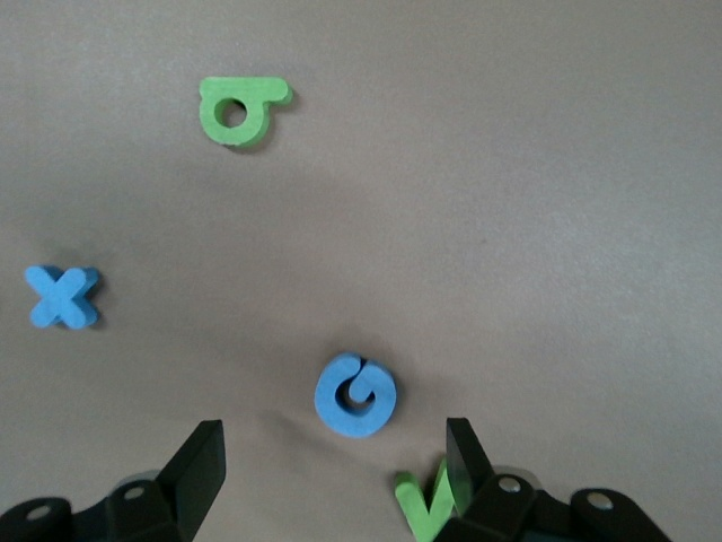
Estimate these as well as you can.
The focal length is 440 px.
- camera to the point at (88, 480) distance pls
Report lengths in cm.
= 18.7
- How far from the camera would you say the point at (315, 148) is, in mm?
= 166
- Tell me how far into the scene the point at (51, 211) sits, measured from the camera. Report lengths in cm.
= 17.3
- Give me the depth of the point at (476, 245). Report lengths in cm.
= 16.9
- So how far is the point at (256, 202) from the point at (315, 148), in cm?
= 3.1
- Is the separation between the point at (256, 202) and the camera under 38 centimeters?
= yes
